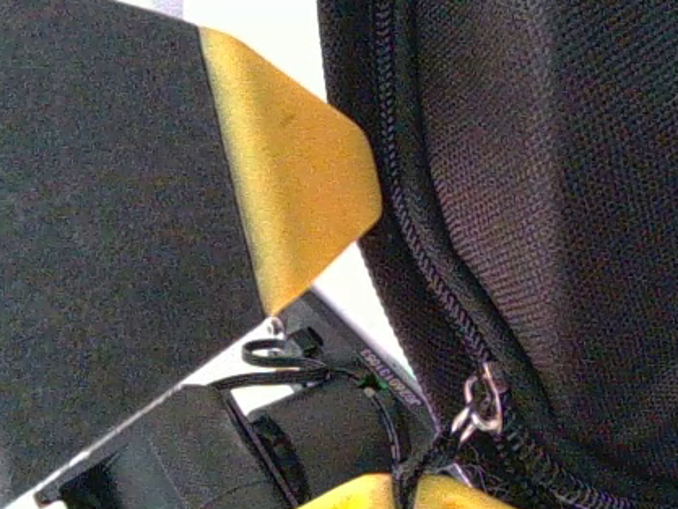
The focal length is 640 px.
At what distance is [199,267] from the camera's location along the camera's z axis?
0.08m

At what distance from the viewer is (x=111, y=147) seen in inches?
2.87

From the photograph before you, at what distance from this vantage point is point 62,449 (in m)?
0.07

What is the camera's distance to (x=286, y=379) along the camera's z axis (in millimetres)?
329

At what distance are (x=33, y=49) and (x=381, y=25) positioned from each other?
6.1cm

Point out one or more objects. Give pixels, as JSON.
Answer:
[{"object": "thin black zip pull cord", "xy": [404, 472]}, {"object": "small metal zip slider", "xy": [477, 404]}]

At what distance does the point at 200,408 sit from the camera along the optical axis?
0.27 meters

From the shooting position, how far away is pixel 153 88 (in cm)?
7.6

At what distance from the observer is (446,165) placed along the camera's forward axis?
0.12 meters

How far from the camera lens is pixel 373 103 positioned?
11.4cm

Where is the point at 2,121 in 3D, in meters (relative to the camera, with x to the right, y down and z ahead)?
(-0.033, -0.013, 0.066)

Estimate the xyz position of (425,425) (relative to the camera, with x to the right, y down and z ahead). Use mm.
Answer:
(43, 84, 310)

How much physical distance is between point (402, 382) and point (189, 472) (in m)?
0.12

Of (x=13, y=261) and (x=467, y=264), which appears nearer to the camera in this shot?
(x=13, y=261)

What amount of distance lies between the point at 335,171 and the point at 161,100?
2.8cm

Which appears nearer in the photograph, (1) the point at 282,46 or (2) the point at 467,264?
(2) the point at 467,264

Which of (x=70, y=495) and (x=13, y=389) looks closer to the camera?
(x=13, y=389)

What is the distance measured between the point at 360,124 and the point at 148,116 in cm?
4.7
